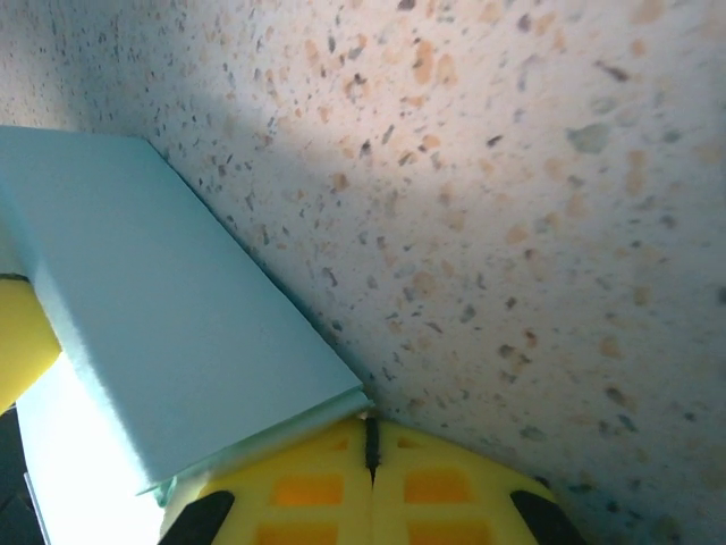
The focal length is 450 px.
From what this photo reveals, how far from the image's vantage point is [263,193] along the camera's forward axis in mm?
98

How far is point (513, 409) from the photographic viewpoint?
0.226 feet

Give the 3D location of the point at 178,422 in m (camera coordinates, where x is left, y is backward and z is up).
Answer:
(0.029, -0.070, -0.023)

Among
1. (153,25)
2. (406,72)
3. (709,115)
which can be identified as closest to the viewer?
(709,115)

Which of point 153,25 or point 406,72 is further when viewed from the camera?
point 153,25

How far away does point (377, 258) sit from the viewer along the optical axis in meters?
0.080

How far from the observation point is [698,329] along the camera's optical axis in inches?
1.94

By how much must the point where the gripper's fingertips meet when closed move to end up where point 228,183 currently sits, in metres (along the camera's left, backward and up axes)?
(0.034, -0.014, 0.057)

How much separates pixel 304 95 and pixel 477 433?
0.067 m

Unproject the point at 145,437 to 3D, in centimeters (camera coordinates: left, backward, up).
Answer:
(3.4, -6.8, -2.5)

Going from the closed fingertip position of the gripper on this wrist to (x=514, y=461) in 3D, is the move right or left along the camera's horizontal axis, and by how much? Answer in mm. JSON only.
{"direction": "right", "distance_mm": 23}

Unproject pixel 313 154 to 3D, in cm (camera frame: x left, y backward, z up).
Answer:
(1.0, -8.4, 2.3)

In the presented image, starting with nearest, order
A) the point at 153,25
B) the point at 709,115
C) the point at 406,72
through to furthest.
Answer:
1. the point at 709,115
2. the point at 406,72
3. the point at 153,25

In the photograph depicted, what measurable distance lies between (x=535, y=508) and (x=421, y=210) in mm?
45

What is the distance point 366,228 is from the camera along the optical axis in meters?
0.080

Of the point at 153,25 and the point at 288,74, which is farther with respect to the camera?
the point at 153,25

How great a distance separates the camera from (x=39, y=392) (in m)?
0.144

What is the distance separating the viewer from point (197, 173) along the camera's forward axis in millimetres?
116

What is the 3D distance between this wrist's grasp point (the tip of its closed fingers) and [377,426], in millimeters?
11

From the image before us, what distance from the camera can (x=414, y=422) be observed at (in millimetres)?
85

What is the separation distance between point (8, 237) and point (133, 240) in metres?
0.026

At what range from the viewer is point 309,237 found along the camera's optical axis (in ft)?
0.302

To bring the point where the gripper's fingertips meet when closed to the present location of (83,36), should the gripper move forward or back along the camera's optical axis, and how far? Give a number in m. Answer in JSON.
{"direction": "forward", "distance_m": 0.051}

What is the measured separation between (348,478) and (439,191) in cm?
4.6

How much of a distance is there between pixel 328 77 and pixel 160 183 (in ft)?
0.205

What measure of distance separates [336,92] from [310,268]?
0.036 m

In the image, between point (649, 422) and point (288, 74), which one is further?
point (288, 74)
